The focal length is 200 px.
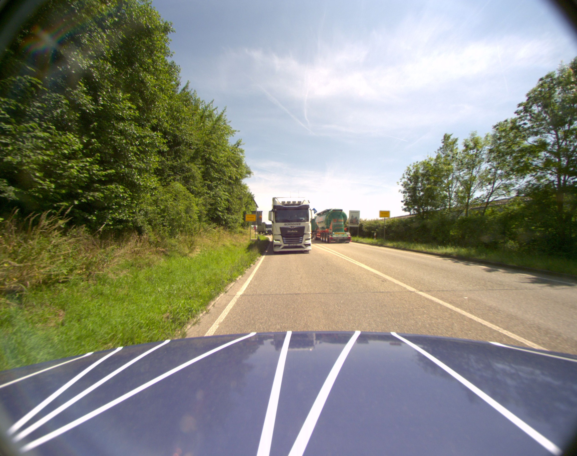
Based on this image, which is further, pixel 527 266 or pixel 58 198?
pixel 527 266

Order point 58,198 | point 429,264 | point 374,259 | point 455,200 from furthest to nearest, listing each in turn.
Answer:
point 455,200
point 374,259
point 429,264
point 58,198

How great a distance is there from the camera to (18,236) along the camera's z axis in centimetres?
415

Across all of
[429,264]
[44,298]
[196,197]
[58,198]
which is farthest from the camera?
[196,197]

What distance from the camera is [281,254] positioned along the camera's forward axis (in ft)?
45.2

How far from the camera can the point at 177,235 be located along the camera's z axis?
895 centimetres

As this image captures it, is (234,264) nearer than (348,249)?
Yes

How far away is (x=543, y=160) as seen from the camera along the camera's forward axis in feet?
35.0

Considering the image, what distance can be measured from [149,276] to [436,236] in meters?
17.8

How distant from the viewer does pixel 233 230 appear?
22.8 m

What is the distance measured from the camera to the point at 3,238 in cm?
392

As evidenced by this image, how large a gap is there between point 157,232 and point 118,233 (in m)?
1.37

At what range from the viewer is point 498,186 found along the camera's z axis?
13.0 m

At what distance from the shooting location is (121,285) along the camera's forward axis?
16.7 ft

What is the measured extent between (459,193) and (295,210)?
11.7m

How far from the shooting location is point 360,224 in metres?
28.9

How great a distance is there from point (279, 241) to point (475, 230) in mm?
12135

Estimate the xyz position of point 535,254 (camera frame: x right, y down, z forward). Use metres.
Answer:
(11.12, 1.10, 9.17)

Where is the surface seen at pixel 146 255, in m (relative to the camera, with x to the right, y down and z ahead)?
(-5.05, 0.89, 7.16)

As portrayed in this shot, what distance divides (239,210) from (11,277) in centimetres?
1797

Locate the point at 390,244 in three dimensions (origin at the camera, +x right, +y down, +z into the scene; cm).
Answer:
(851, 120, 1705)

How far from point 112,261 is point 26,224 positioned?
194 centimetres

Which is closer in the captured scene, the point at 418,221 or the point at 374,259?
the point at 374,259
